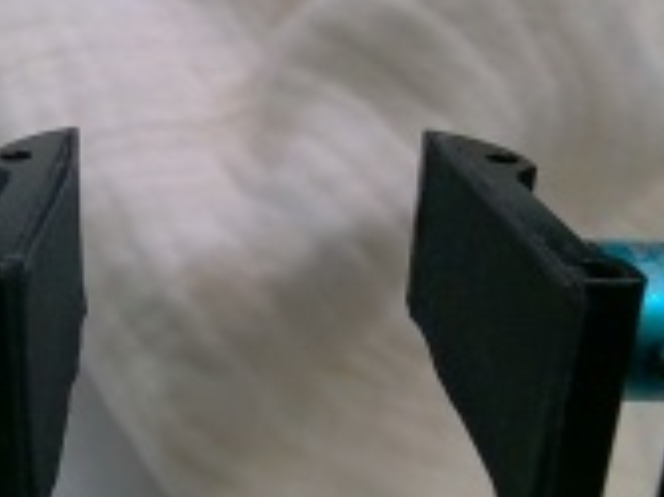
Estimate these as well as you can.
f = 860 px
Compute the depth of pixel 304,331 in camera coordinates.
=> That's 12.7 centimetres.
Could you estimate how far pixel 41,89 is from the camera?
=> Around 15.5 centimetres.
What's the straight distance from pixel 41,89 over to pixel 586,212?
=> 10.8 centimetres or so.
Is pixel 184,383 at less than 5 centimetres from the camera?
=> No.
